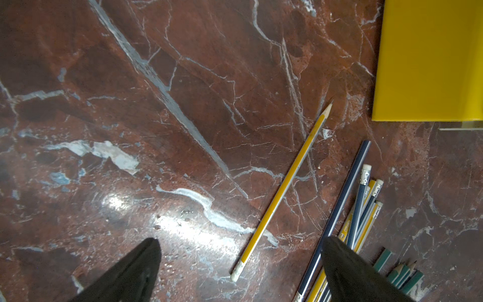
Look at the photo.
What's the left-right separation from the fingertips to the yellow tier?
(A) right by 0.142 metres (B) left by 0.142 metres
A
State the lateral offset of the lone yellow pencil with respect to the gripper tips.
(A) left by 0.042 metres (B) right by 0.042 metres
B
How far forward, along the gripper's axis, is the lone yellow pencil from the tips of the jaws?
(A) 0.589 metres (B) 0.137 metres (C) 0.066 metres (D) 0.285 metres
C
